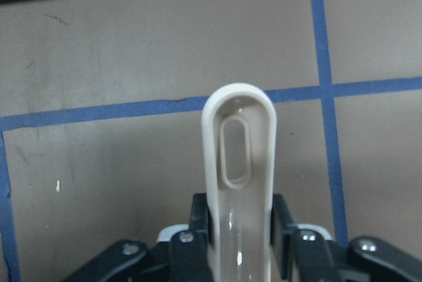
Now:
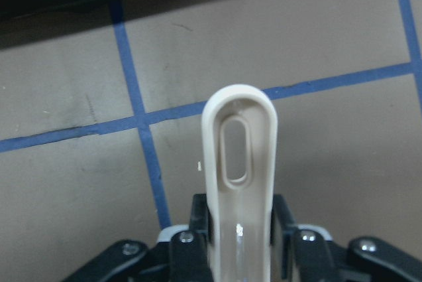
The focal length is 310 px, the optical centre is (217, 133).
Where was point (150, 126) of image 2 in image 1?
[4, 133]
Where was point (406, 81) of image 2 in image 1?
[312, 107]
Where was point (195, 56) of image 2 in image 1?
[68, 55]
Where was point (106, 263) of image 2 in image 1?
on the gripper
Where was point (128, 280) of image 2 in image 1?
on the gripper
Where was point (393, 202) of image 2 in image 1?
hidden
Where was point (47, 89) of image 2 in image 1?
out of view
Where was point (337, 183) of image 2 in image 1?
hidden
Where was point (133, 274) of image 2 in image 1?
on the gripper
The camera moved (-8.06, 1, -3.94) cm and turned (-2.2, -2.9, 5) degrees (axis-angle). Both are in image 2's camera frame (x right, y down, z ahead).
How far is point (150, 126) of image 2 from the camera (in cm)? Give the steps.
Match in image 1: (4, 133)
Lens distortion: small
Corrected for the turn = (4, 133) rotated by (2.2, 2.9, -5) degrees = (27, 139)
Parallax in x = 27 − 150 = -123 px
Pixels from centre = 27 − 217 = -190 px
Depth = (focal length × move right − pixels from centre × move ahead) ÷ parallax = (310 × (-8.06) − (-190) × (-3.94)) ÷ (-123) = (-2498.6 − 748.6) ÷ (-123) = -3247.2 ÷ (-123) = 26.4 cm
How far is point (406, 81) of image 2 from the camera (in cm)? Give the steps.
Match in image 1: (312, 107)
Lens distortion: small
Corrected for the turn = (312, 107) rotated by (2.2, 2.9, -5) degrees = (327, 85)
Parallax in x = 327 − 406 = -79 px
Pixels from centre = 327 − 217 = 110 px
Depth = (focal length × move right − pixels from centre × move ahead) ÷ parallax = (310 × (-8.06) − 110 × (-3.94)) ÷ (-79) = (-2498.6 − (-433.4)) ÷ (-79) = -2065.2 ÷ (-79) = 26.1 cm
